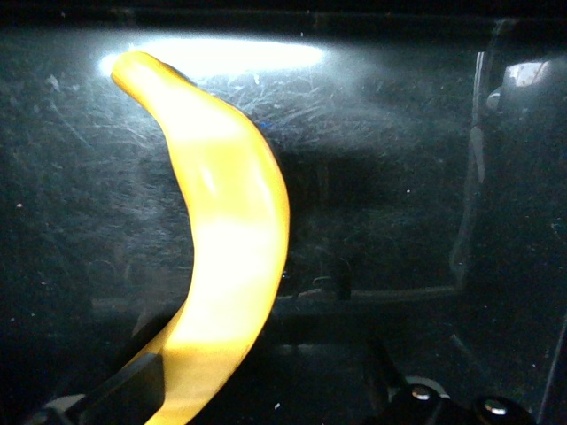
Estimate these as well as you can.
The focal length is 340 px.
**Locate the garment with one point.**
I can't find the garment in this picture.

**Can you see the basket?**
no

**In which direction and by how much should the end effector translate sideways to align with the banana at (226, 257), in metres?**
left: 0.012 m

